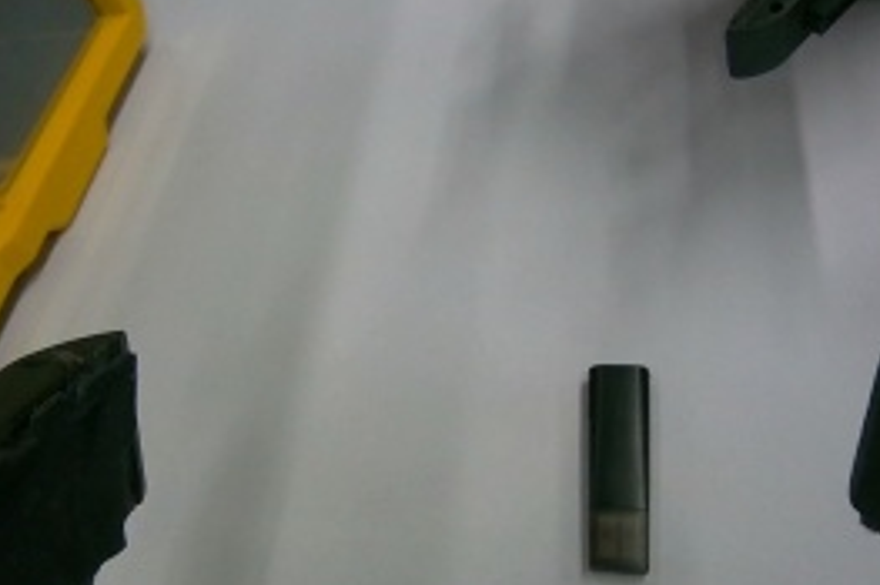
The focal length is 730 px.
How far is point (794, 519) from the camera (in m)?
0.199
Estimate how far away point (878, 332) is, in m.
0.223
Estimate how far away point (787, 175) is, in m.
0.259
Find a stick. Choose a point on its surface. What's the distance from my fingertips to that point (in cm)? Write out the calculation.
Where the fingertips would meet: at (490, 382), depth: about 11.4 cm
Stick: at (620, 466), depth: about 20.6 cm
Forward = object depth - fingertip depth = 20.6 - 11.4 = 9.2 cm
Right of the fingertips: about 4.5 cm
Down from the fingertips: about 3.0 cm
Straight-line distance = sqrt(forward^2 + right^2 + down^2) = sqrt(9.2^2 + 4.5^2 + 3.0^2) = 10.7 cm
